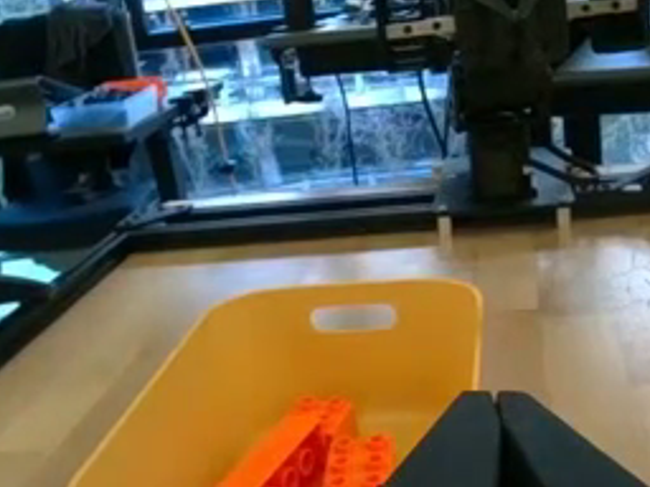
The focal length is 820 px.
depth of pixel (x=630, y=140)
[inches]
About 46.0 inches.
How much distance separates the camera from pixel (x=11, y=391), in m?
About 0.583 meters.
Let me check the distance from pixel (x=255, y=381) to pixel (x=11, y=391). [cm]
About 22.3 centimeters.
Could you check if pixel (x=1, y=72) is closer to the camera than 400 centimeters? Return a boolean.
True
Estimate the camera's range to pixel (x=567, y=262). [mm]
About 646 millimeters.
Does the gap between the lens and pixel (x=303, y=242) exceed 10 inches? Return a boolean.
True
